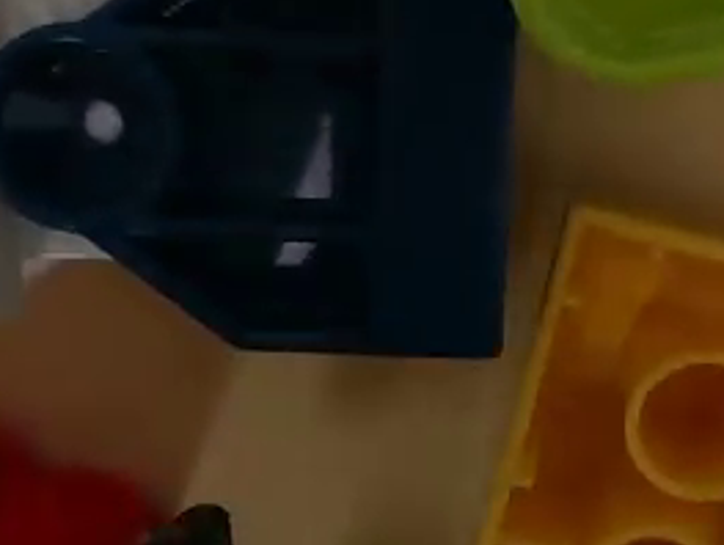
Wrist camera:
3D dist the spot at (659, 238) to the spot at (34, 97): 4.9 centimeters
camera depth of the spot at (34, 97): 8.0 centimeters
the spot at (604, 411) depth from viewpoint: 9.6 centimeters
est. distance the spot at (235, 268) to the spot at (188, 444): 4.5 centimeters
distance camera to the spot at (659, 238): 8.8 centimeters
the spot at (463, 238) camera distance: 8.1 centimeters
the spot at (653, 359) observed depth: 9.3 centimeters
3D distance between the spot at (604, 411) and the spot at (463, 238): 2.5 centimeters
